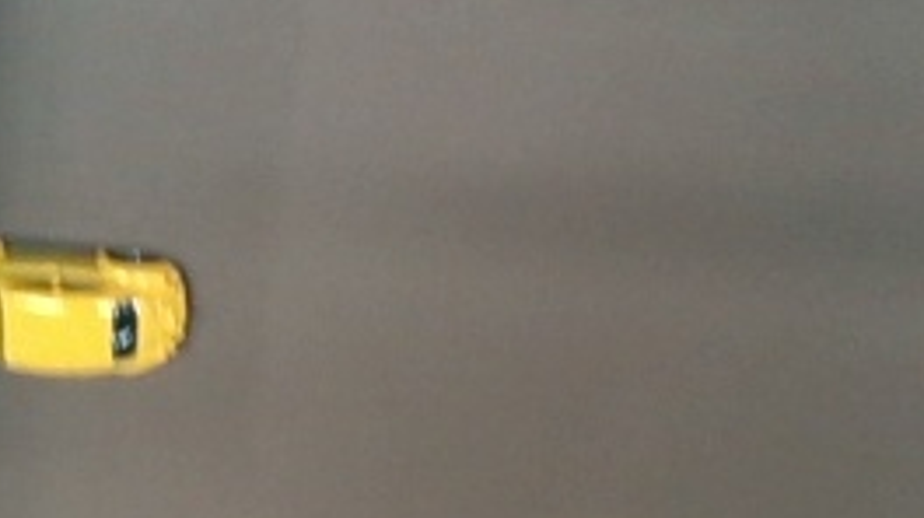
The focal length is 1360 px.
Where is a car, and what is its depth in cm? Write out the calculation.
Position in the image: (57, 306)
Endpoints: (48, 377), (61, 248)
Size in the image = sqrt((61 - 48)^2 + (377 - 248)^2) = 130 px
Actual size ≈ 5.2 cm
Depth = focal length * actual size / size in the image = 1360 * 5.2 / 130 = 54.4 cm
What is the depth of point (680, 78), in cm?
52.0
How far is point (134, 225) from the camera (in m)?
0.549
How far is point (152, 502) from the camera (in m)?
0.595
